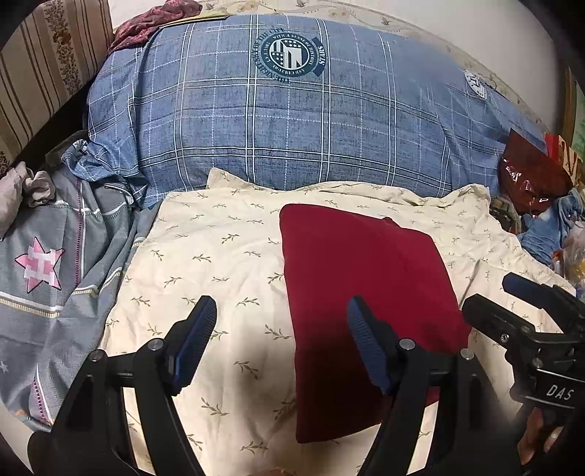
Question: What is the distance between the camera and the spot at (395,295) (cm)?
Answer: About 18.4 cm

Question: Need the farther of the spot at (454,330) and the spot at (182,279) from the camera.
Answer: The spot at (182,279)

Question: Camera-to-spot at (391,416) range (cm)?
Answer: About 4.1 cm

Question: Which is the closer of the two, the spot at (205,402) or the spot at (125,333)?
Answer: The spot at (205,402)

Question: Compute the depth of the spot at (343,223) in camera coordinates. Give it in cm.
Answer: About 25.3 cm

